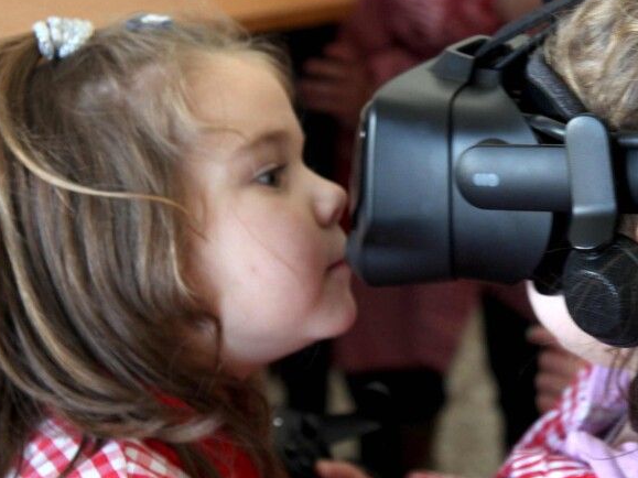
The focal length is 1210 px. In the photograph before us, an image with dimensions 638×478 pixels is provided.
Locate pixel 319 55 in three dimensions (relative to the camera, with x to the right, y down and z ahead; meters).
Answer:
(0.00, -0.24, 1.59)

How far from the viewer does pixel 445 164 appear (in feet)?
2.18

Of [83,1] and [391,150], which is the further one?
[83,1]

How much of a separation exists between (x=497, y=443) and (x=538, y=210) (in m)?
1.44

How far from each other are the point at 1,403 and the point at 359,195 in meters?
0.31

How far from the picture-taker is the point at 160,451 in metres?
0.81

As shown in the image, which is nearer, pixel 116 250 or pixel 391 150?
pixel 391 150

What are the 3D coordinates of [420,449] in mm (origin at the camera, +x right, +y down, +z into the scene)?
(157, 328, 1862)

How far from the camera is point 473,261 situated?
0.68 m

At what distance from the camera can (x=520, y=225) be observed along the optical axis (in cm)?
65

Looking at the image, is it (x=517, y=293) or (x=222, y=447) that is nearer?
(x=222, y=447)

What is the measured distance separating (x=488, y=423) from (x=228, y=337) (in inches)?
49.3

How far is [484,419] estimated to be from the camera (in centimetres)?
207

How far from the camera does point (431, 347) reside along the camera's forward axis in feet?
5.59

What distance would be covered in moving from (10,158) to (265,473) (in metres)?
0.28

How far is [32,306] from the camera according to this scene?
2.71 ft

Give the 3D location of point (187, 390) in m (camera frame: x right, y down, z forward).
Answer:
(-0.09, 0.11, 0.85)

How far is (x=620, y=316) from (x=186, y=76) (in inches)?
15.5

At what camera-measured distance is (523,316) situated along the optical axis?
156 centimetres

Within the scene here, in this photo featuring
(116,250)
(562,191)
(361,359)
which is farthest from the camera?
(361,359)

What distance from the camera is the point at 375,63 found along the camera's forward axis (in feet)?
5.43

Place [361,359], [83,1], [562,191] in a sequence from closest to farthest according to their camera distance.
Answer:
[562,191] < [83,1] < [361,359]

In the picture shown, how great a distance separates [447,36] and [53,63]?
776 mm
